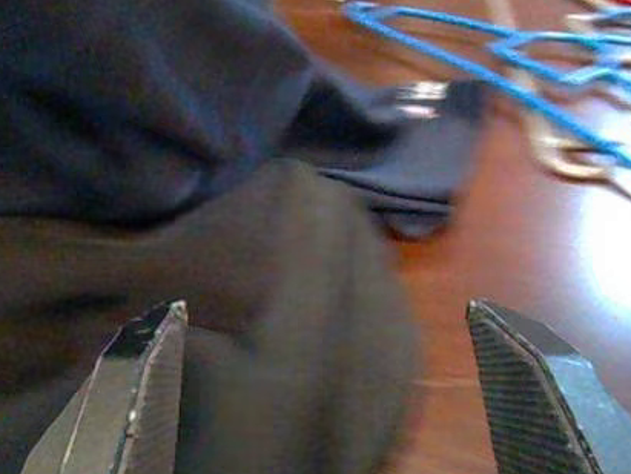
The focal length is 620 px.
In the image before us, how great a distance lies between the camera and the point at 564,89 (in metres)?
0.41

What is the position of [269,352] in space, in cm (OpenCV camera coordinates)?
(-1.4, 3.3, 17.8)

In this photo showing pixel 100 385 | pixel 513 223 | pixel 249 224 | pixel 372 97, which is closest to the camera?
pixel 100 385

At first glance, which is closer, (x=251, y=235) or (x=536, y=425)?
(x=536, y=425)

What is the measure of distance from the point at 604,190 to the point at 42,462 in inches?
12.23

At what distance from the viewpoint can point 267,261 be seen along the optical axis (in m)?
0.21

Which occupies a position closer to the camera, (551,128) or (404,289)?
(404,289)

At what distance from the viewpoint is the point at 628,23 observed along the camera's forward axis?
1.579 ft

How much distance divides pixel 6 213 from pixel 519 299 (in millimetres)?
198

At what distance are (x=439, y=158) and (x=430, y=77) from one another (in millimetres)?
117

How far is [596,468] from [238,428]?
104mm

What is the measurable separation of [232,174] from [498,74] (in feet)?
0.88

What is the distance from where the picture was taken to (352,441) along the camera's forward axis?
19.6cm

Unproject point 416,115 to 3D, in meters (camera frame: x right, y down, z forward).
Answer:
(0.061, -0.074, 0.391)

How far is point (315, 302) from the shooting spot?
0.20 meters

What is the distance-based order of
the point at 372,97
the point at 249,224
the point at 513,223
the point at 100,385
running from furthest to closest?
the point at 372,97 → the point at 513,223 → the point at 249,224 → the point at 100,385

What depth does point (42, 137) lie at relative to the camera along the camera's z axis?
6.98 inches

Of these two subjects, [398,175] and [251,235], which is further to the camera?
[398,175]

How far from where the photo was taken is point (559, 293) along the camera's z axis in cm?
26.8

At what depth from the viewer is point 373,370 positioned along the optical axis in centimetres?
21.4

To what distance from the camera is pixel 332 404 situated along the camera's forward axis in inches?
7.62

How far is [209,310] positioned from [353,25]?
1.309ft

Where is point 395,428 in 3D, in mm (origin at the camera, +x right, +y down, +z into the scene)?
(26, 64, 212)
